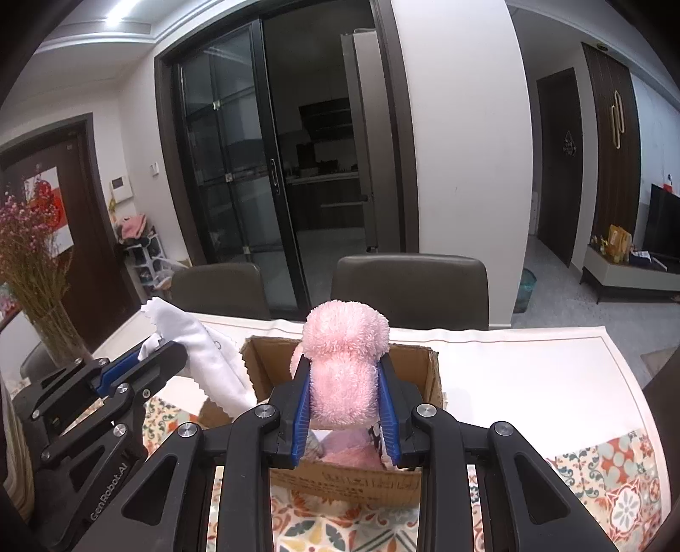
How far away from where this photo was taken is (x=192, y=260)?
1.69 metres

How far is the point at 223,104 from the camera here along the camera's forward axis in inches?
45.35

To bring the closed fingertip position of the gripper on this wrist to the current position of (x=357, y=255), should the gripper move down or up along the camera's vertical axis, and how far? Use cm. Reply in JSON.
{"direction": "up", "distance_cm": 12.5}

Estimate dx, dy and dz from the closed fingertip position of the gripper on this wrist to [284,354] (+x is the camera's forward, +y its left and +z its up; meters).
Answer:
(0.195, 0.077, -0.043)

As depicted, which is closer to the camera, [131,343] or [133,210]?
[131,343]

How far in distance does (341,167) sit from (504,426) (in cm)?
361.3

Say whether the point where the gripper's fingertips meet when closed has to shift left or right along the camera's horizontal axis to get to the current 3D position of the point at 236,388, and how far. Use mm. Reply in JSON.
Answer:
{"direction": "left", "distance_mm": 63}

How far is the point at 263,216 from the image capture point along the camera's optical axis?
1.52 m

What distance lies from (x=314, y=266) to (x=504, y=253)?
5.982 ft

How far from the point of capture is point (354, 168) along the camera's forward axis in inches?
124.17

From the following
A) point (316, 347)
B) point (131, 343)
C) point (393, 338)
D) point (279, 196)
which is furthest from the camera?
point (279, 196)

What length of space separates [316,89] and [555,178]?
3080 mm

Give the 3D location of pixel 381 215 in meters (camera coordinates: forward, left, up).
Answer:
(1.456, -0.217, 0.442)

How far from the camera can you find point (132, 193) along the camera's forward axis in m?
1.49

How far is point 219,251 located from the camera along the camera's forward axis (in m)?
1.75

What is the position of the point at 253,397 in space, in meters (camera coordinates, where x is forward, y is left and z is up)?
(0.137, 0.052, -0.061)

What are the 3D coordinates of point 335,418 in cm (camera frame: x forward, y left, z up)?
(9.1, 0.3, -4.8)

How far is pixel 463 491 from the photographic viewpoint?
0.04 meters

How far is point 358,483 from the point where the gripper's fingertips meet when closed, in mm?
138

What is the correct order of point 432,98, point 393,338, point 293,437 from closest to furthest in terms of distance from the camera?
1. point 293,437
2. point 393,338
3. point 432,98

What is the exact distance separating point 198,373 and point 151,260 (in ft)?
6.55

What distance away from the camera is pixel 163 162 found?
1.31 meters

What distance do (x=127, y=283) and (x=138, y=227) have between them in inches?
18.92

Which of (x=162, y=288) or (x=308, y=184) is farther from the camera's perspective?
(x=308, y=184)

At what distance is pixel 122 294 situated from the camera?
5.041ft

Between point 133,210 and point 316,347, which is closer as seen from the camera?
point 316,347

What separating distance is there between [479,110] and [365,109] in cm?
60.6
